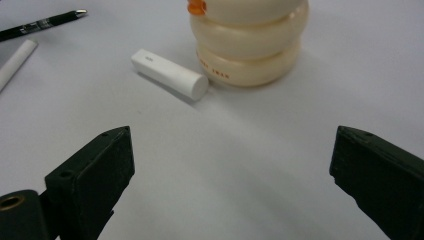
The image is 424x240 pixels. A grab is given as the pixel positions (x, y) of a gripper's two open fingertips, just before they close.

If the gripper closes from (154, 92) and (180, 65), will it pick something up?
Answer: Yes

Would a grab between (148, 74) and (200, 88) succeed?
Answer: No

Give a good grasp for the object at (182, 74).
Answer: [[144, 90], [200, 71]]

